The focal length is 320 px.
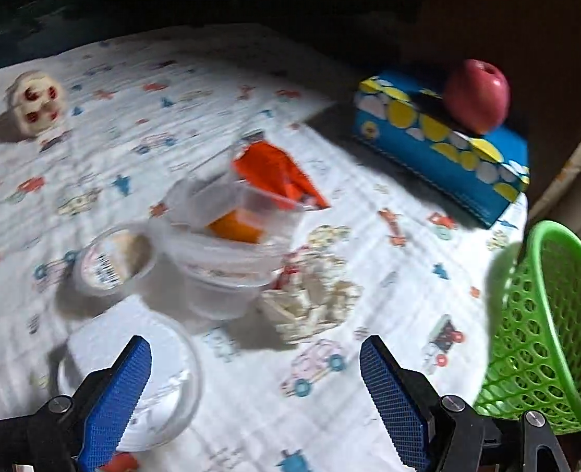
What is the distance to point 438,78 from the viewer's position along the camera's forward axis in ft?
1.376

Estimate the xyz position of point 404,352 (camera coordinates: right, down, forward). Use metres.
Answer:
(0.091, 0.089, 0.227)

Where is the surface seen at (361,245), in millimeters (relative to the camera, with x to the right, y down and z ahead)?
(65, 8, 290)

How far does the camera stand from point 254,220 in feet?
0.758

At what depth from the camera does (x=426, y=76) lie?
41.1 cm

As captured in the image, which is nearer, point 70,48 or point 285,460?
point 285,460

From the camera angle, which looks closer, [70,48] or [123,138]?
[123,138]

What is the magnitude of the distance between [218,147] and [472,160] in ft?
0.926

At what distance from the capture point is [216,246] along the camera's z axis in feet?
0.695

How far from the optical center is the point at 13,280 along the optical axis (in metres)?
0.192

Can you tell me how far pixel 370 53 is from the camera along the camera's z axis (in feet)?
1.927

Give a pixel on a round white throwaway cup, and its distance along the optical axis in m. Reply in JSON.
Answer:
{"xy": [171, 371], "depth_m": 0.159}

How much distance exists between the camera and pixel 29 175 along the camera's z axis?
0.868ft

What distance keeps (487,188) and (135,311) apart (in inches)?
14.30

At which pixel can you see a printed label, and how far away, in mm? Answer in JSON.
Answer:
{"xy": [113, 261], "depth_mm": 203}

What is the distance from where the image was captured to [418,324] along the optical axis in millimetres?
245

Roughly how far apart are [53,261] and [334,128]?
364 millimetres

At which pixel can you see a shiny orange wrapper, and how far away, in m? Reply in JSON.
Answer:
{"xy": [280, 172], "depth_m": 0.247}

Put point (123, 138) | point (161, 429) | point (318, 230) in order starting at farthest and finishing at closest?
point (123, 138) → point (318, 230) → point (161, 429)

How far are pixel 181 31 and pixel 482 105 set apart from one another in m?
0.589
